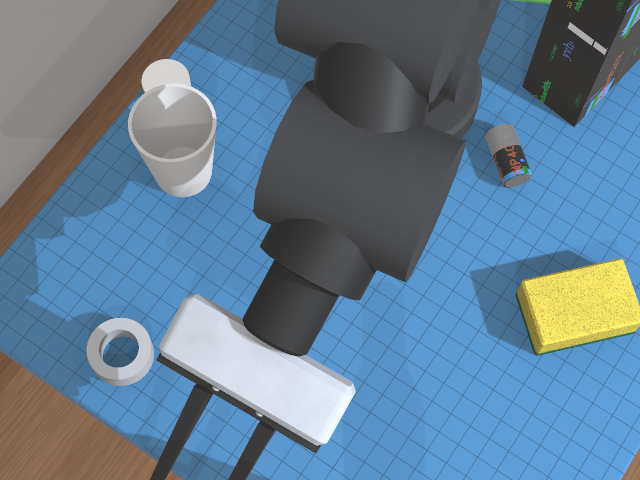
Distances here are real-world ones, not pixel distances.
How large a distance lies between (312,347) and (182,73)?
0.271 meters

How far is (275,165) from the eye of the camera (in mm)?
740

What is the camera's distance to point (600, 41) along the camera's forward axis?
3.030 feet

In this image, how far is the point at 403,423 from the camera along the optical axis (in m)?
0.944

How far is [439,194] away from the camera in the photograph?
2.431ft

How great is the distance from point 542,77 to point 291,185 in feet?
1.209

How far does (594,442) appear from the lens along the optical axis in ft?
3.082

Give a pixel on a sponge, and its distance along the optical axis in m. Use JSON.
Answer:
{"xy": [578, 306], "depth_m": 0.947}

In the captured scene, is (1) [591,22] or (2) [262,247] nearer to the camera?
(2) [262,247]

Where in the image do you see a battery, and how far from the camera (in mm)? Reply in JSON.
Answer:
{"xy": [508, 155], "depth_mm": 1006}

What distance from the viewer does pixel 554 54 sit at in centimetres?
98.4

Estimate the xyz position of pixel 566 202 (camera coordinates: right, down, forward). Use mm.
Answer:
(214, -33, 1018)

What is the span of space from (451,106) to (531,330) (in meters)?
0.206

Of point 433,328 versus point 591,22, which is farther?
point 433,328

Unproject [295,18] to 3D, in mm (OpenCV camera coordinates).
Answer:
(-16, -140, 744)

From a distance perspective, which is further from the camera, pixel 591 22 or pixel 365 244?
pixel 591 22

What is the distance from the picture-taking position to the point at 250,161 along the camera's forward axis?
1.030 m

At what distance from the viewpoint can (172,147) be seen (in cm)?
102.7

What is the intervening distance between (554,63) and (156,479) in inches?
18.89
